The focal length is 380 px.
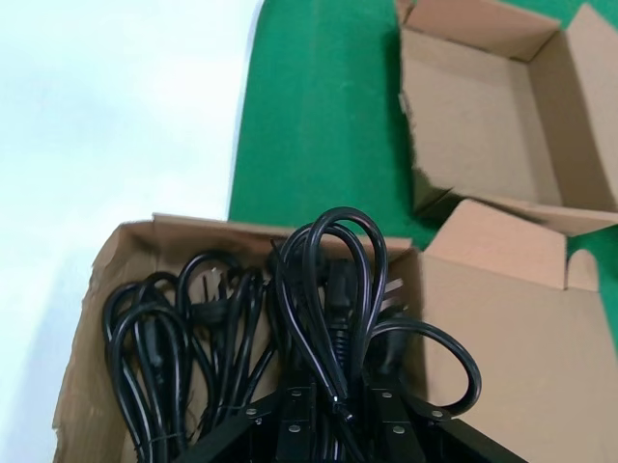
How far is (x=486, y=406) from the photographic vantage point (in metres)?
0.266

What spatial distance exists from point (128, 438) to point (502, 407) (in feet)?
0.842

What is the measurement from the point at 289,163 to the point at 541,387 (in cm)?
27.4

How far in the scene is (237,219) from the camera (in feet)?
0.996

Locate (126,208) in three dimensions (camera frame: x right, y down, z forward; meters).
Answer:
(-0.141, -0.019, 0.286)

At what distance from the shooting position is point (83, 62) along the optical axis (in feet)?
1.051

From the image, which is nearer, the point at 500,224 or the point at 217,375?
the point at 217,375

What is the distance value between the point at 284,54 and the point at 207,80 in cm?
8.5

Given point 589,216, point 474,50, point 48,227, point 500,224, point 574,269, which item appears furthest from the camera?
point 474,50

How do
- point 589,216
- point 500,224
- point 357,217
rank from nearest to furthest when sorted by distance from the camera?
point 357,217 → point 500,224 → point 589,216

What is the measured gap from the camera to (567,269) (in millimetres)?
354

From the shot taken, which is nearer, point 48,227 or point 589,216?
point 48,227

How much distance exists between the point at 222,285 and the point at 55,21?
283 millimetres

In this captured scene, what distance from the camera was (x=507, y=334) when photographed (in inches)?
11.60

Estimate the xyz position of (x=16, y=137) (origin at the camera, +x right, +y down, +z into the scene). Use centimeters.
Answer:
(-22.4, -7.3, 28.4)

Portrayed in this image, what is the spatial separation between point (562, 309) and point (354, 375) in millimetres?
291

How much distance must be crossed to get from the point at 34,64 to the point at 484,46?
46.8 centimetres

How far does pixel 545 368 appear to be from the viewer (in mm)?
302

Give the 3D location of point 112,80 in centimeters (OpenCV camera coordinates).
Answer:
(-17.0, -13.2, 32.1)

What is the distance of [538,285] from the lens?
0.331m

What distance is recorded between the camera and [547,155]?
423 millimetres

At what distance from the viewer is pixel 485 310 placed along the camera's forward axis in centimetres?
28.9

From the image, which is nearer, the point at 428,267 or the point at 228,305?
the point at 228,305
